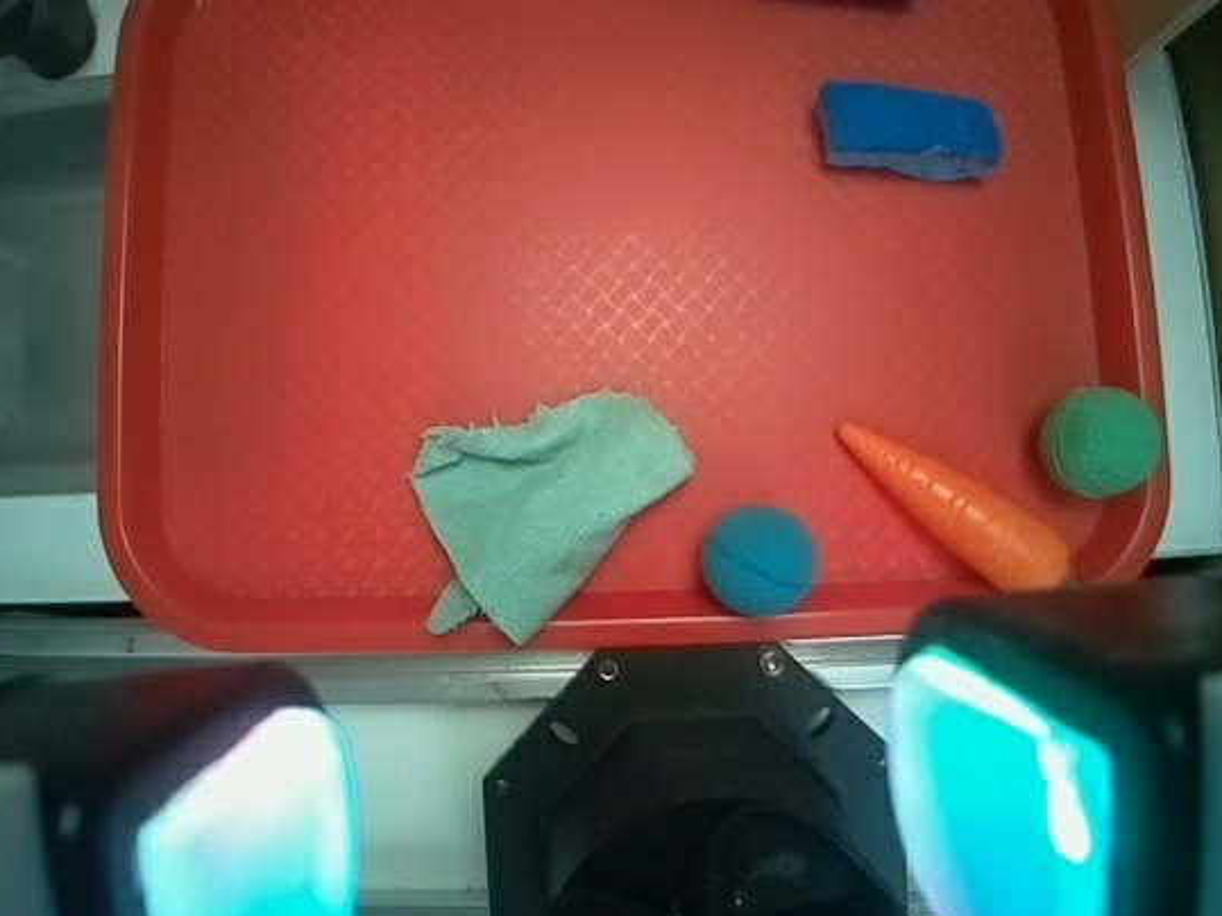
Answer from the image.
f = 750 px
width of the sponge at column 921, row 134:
34 millimeters
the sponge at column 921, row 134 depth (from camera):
288 millimeters
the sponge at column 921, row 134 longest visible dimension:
73 millimeters
